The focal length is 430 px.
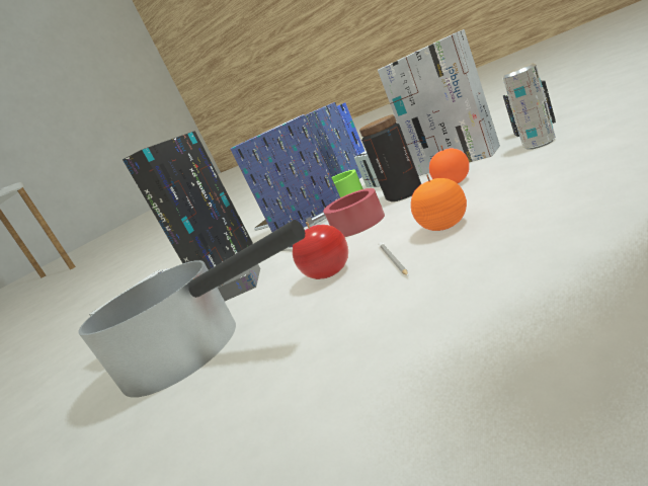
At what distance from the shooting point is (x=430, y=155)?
0.88 m

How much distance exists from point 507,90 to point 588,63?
0.77 meters

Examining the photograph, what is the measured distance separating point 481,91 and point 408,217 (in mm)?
314

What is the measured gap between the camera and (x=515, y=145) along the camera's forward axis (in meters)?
0.82

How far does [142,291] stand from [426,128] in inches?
23.49

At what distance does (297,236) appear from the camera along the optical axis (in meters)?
0.44

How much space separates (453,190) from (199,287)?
1.101ft

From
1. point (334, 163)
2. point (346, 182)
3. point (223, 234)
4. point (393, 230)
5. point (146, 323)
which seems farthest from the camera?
point (334, 163)

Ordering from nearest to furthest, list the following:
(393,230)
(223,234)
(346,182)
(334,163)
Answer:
(393,230) < (223,234) < (346,182) < (334,163)

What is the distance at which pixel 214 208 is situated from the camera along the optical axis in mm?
901

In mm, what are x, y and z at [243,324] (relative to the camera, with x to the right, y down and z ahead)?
(-109, 110, 586)

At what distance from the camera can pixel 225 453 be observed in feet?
1.17

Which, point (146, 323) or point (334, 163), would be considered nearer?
point (146, 323)

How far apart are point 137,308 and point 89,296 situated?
75.3cm

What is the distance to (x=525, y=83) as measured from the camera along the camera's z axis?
706 mm

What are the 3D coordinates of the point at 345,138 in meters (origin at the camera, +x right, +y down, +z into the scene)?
(0.056, -0.271, 1.124)

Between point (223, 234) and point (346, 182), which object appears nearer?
point (223, 234)

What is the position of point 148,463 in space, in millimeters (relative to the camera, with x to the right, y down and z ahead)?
(-157, 197, 389)

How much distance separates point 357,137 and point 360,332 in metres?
0.94

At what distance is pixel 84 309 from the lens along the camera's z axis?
1121mm

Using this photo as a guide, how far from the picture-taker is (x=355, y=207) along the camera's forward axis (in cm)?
72.1

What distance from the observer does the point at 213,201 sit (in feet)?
2.97

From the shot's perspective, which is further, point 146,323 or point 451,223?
point 451,223
